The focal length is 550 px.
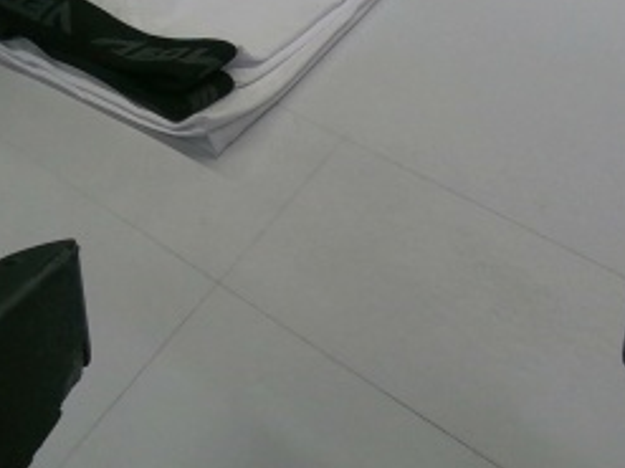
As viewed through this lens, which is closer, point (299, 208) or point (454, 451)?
point (454, 451)

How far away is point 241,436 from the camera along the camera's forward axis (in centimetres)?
18.7

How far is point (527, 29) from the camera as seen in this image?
0.299 meters

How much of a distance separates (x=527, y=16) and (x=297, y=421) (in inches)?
9.91

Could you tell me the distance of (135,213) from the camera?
0.772 feet

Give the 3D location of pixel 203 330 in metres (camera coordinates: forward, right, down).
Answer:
(0.208, -0.041, 0.036)

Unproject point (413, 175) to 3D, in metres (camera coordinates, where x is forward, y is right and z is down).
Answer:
(0.246, 0.045, -0.026)

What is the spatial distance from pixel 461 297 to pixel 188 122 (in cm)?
13.9

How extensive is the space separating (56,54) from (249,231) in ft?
0.474

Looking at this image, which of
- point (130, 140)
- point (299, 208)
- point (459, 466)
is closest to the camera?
point (459, 466)

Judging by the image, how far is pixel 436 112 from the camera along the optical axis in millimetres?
267

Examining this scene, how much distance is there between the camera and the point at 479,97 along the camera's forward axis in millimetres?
272

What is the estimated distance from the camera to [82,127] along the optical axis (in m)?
0.262

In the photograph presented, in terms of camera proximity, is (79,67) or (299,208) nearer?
(299,208)

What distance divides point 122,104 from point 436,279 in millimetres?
167

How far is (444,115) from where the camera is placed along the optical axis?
10.45 inches

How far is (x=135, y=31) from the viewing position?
278 millimetres

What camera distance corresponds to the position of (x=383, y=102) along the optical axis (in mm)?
270

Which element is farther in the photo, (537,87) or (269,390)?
(537,87)

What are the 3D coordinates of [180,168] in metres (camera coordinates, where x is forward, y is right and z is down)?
(0.249, -0.060, -0.030)

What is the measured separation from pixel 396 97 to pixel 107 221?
148mm

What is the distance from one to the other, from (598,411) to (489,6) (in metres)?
0.224

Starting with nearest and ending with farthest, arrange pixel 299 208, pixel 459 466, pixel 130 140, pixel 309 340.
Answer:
1. pixel 459 466
2. pixel 309 340
3. pixel 299 208
4. pixel 130 140
